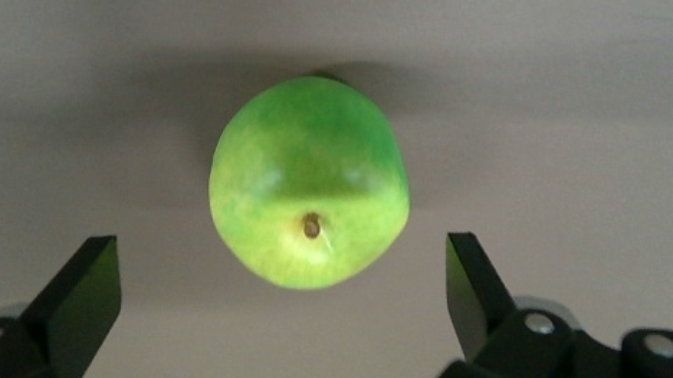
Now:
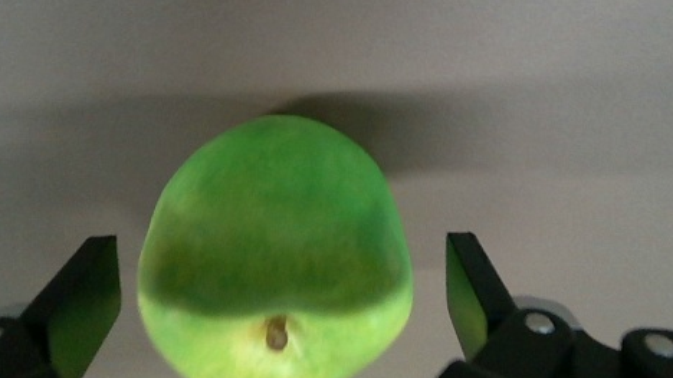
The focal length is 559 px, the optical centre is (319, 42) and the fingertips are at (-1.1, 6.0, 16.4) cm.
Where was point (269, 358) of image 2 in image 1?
[306, 244]
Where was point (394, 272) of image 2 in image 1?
[397, 183]
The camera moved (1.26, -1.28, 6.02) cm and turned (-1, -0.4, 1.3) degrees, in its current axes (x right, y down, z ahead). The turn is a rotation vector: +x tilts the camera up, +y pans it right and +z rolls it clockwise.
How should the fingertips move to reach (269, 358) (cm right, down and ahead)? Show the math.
Match in image 1: (306, 244)
Lens distortion: small
Without the rotation = (306, 244) rotated by (1, 0.4, -1.3) degrees = (314, 233)
Disparity in y = 233 - 358 = -125 px
Pixels from centre = 233 - 42 = 191 px
Depth = (focal length × move down - pixels from centre × move ahead) / disparity = (559 × (-1.28) - 191 × 6.02) / (-125) = (-715.52 - 1149.82) / (-125) = -1865.34 / (-125) = 14.9 cm
Right of the camera = (x - centre x) × depth / focal length = (269 - 319) × 14.9 / 559 = -1.3 cm
Down from the camera = (y - centre y) × depth / focal length = (358 - 42) × 14.9 / 559 = 8.4 cm
From the fingertips = (right, down, depth) - fingertips = (-1.3, 8.4, 14.9) - (-1.1, 6.0, 16.4) = (-0.2, 2.4, -1.5) cm
Would the fingertips close on that exact spot? no
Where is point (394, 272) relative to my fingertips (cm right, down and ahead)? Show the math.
Match in image 1: (397, 183)
Lens distortion: small
Without the rotation = (397, 183) rotated by (1, 0.4, -1.3) degrees = (404, 171)
Disparity in y = 171 - 272 = -101 px
Pixels from centre = 171 - 42 = 129 px
Depth = (focal length × move down - pixels from centre × move ahead) / disparity = (559 × (-1.28) - 129 × 6.02) / (-101) = (-715.52 - 776.58) / (-101) = -1492.1 / (-101) = 14.8 cm
Right of the camera = (x - centre x) × depth / focal length = (394 - 319) × 14.8 / 559 = 2.0 cm
Down from the camera = (y - centre y) × depth / focal length = (272 - 42) × 14.8 / 559 = 6.1 cm
From the fingertips = (right, down, depth) - fingertips = (2.0, 6.1, 14.8) - (-1.1, 6.0, 16.4) = (3.1, 0.1, -1.6) cm
Would the fingertips close on that exact spot? maybe
